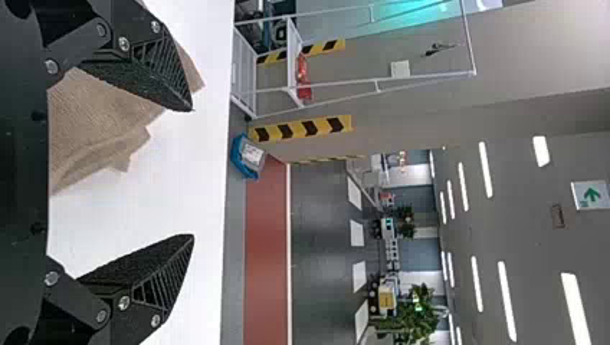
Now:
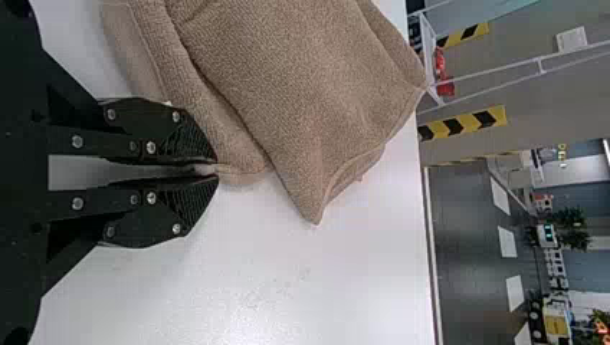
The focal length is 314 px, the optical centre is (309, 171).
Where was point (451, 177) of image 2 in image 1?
[312, 174]
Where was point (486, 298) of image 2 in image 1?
[334, 281]
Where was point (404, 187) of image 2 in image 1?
[188, 178]
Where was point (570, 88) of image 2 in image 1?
[396, 107]
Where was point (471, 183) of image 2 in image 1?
[330, 181]
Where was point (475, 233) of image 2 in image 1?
[329, 225]
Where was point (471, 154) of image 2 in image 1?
[325, 155]
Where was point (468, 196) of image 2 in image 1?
[326, 192]
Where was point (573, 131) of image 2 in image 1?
[399, 142]
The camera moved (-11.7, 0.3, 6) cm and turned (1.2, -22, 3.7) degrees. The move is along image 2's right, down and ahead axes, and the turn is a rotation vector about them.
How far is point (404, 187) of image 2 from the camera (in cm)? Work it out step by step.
In image 1: (188, 178)
Lens distortion: small
With the camera's turn undone = (188, 178) rotated by (-1.2, 22, -3.7) degrees = (315, 187)
Disparity in x = 315 - 404 = -89 px
Pixels from centre = 315 - 309 = 6 px
Depth = (focal length · move right - pixels from centre · move ahead) / disparity = (314 · (-11.7) - 6 · 6) / (-89) = (-3673.8 - 36) / (-89) = -3709.8 / (-89) = 41.7 cm
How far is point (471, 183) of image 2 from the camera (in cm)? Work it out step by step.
In image 1: (330, 181)
Lens distortion: small
With the camera's turn undone = (330, 181) rotated by (-1.2, 22, -3.7) degrees = (462, 183)
Disparity in x = 462 - 471 = -9 px, too small to triangulate
Estimated depth ≈ 406.3 cm
